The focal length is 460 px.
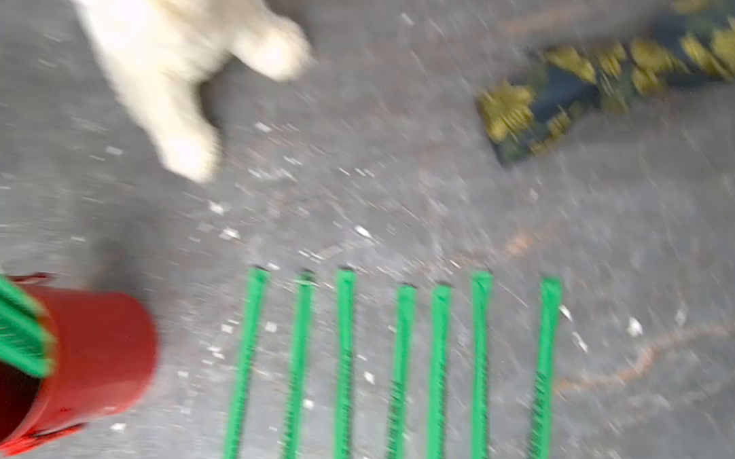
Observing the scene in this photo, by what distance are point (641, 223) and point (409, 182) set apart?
0.576 feet

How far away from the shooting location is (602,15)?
37.9 cm

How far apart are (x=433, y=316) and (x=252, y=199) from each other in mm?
172

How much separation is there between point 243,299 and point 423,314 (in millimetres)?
144

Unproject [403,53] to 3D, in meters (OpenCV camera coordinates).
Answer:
(0.030, -0.139, 0.389)

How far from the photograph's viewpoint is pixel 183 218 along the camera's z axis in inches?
15.00

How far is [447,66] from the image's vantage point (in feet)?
1.26

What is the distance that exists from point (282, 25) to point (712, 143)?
1.120 ft

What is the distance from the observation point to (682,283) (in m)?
0.34

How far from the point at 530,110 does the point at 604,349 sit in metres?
0.17

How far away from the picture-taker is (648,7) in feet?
1.24

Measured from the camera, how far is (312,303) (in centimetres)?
36.0

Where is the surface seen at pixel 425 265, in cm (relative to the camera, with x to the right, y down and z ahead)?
(4.4, 2.6, 35.8)

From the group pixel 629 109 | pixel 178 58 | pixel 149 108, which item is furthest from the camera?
pixel 629 109

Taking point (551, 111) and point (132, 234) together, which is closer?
point (551, 111)

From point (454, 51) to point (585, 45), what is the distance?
0.343 feet

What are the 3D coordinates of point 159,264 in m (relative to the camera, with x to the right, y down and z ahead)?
(-0.175, 0.027, 0.376)

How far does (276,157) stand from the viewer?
383 mm

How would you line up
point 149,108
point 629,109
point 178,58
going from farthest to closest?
point 629,109 > point 149,108 > point 178,58

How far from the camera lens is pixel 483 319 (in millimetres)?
344

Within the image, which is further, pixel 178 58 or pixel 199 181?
pixel 199 181

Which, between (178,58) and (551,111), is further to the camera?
(551,111)

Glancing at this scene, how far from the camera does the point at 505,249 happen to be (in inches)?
13.94
